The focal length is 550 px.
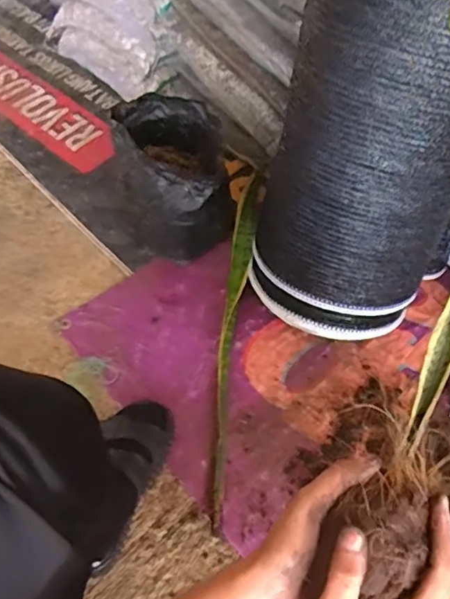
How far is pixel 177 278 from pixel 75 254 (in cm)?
18.7

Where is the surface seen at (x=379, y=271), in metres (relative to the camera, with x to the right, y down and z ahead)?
(0.207, -0.037, 0.728)

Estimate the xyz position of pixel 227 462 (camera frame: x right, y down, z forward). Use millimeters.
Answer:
(4, 227, 750)

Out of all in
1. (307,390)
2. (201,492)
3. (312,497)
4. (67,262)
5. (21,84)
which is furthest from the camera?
(21,84)

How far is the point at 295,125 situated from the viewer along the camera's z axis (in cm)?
70.7

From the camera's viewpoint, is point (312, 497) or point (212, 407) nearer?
point (312, 497)

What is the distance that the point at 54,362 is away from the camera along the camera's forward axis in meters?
0.840

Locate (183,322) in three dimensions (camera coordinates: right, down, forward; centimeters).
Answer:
(-6.6, 3.8, 88.0)

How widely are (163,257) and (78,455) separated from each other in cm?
48.4

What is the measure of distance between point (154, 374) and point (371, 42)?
1.706 feet

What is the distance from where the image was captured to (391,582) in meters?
0.294

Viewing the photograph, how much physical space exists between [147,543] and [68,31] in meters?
1.021

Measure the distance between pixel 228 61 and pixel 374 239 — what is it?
49.5 centimetres

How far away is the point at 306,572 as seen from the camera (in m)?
0.327

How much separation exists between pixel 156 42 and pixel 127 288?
0.458 metres

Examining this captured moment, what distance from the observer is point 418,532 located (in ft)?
0.993

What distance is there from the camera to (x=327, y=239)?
71.0 cm

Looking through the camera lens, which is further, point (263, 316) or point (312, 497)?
point (263, 316)

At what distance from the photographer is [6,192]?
102.1 cm

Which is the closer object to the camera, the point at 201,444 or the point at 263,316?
the point at 201,444

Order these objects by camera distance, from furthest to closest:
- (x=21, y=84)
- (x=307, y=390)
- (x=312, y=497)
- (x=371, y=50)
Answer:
(x=21, y=84)
(x=307, y=390)
(x=371, y=50)
(x=312, y=497)

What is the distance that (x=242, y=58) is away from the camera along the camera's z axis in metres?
0.969

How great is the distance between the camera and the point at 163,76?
110.4cm
